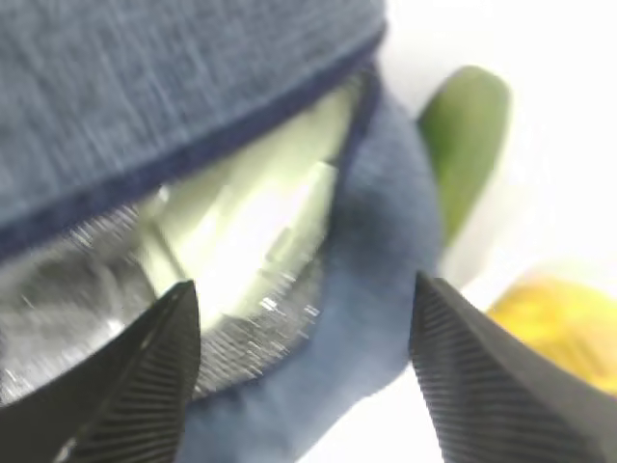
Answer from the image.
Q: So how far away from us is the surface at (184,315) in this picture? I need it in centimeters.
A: 10.6 centimeters
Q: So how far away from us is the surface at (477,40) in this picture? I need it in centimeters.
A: 25.6 centimeters
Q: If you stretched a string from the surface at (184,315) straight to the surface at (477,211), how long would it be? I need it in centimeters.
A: 18.5 centimeters
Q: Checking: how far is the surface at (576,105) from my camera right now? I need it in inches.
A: 9.0 inches
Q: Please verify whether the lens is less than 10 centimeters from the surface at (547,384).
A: yes
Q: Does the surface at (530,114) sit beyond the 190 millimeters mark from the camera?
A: yes
